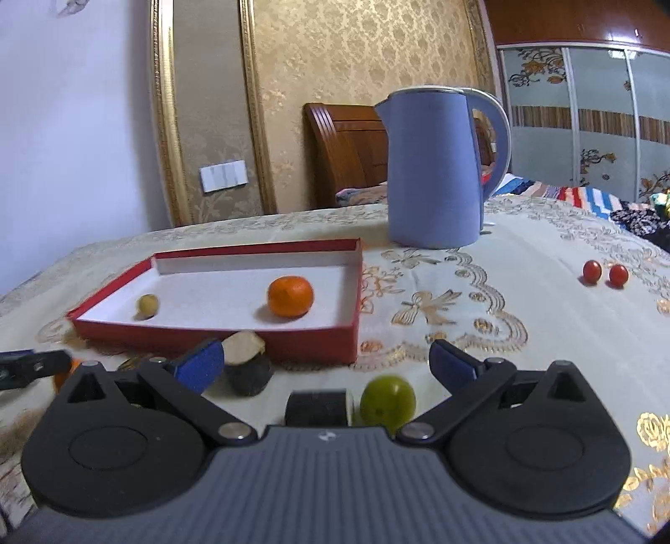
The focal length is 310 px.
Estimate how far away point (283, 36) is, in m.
1.088
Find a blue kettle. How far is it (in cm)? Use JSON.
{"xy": [436, 193], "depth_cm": 40.0}
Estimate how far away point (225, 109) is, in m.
0.997
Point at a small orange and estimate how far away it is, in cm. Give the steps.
Pixel: (289, 293)
Opposite edges: (267, 296), (313, 296)
Size in pixels = 313 − 267 = 46 px
Real size ≈ 4.3 cm
Depth = focal length × real size ÷ size in pixels = 310 × 4.3 ÷ 46 = 29.0 cm
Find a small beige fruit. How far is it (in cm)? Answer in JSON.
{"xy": [147, 303], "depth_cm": 30.9}
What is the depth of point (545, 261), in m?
0.332
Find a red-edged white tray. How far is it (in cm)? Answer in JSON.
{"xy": [210, 291], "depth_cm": 36.2}
